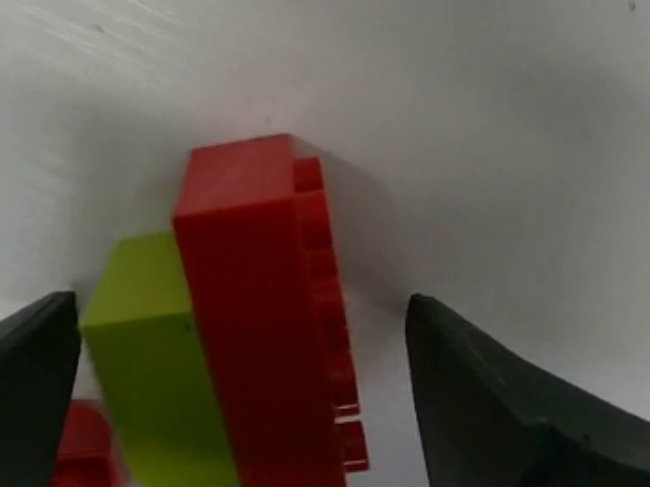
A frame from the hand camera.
How far from the camera would you say the red studded plastic brick at (262, 318) is, in inches? Roughly is fine. Leave out the unit. 5
What is the distance between the camera and the surface at (342, 323), in inches? Roughly is fine. Leave out the unit. 5
Which of the two, the yellow-green plastic brick at (155, 402) or the surface at (546, 426), is further from the camera? yellow-green plastic brick at (155, 402)
Which is at a greater distance from the camera, the surface at (183, 355) or the surface at (141, 202)? surface at (141, 202)
Tell me the distance between the yellow-green plastic brick at (155, 402) and the red studded plastic brick at (262, 318). Use inches. Roughly is fine. Leave out the unit. 1
So is the surface at (144, 476) further from the camera than 10 inches, would you say? no
Need depth of the surface at (189, 344) from the camera. Use inches. Roughly is fine. Leave out the unit. 5
Give an estimate of the distance between the surface at (546, 426) and the surface at (141, 202). Use inches. Roughly is fine. Leave out the unit. 3
